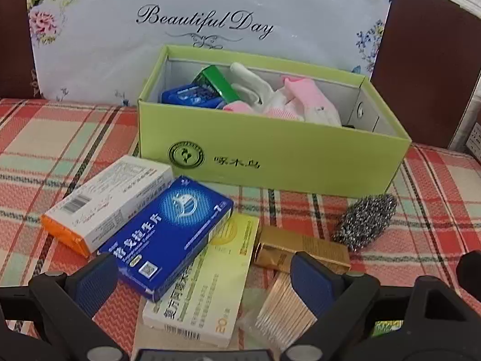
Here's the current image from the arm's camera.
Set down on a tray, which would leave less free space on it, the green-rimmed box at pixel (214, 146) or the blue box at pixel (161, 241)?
The green-rimmed box
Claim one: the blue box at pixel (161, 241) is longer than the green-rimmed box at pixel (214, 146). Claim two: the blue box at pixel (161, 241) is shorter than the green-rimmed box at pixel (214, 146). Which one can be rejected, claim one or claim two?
Claim one
